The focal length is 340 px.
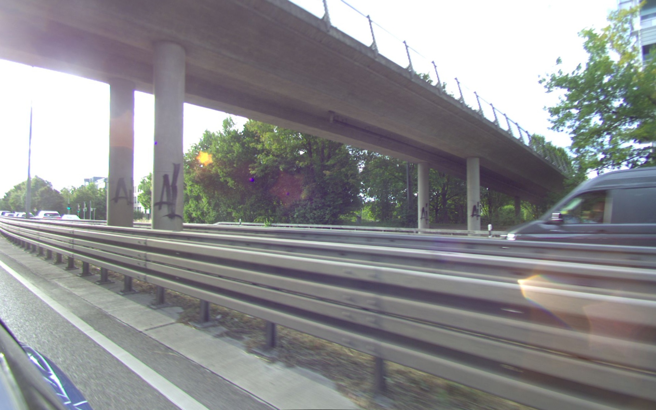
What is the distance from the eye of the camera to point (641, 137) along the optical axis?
59.8 feet

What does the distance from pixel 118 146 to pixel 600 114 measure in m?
24.6

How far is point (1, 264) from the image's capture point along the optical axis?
9.54m

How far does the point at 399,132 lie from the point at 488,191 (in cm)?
2519

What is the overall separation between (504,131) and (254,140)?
18.2 meters

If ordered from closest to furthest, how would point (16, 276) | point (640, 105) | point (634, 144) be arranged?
point (16, 276), point (634, 144), point (640, 105)

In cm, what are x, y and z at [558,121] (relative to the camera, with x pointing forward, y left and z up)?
(2000, -1382, 471)

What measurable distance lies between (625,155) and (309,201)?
18.2m

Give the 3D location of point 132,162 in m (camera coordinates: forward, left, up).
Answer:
(8.87, 4.96, 1.04)

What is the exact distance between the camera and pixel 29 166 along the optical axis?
1877 centimetres

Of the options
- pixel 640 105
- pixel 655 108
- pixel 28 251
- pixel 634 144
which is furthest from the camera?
pixel 640 105

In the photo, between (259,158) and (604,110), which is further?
(259,158)

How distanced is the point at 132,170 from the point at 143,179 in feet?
217

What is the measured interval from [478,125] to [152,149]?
42.0 feet

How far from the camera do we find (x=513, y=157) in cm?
1933

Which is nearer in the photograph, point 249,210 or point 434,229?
point 434,229

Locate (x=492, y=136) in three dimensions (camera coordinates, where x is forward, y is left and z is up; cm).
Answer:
(1588, -791, 303)

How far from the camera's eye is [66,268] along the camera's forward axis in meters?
8.70

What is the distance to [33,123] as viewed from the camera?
18.9 meters

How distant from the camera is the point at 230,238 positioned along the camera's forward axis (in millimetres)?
7261

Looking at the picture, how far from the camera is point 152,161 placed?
22.6 feet

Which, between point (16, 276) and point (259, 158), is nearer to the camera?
point (16, 276)

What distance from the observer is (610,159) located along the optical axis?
2019 cm
